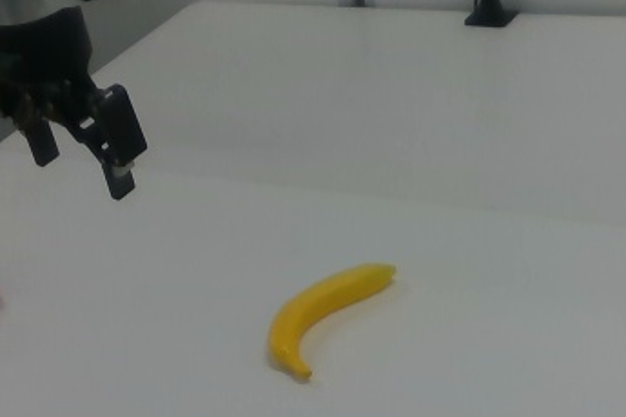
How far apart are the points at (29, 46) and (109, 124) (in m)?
0.080
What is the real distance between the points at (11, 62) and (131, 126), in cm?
9.9
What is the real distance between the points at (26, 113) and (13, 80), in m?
0.064
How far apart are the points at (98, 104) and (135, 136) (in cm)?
4.3
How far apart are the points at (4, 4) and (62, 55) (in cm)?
6.1
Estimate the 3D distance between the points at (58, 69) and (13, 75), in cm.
3.4
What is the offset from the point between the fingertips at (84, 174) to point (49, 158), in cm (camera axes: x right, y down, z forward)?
-3.4, -1.5, 2.1
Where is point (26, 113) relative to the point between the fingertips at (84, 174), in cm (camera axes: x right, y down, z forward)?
-3.7, -4.7, -4.2
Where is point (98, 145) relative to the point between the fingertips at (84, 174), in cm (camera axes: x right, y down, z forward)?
2.6, -1.8, -6.6
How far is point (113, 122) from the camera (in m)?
0.829
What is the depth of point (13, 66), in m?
0.808
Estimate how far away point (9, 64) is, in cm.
80.9
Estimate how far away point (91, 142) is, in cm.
85.5
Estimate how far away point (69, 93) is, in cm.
83.3
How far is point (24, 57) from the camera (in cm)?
80.1
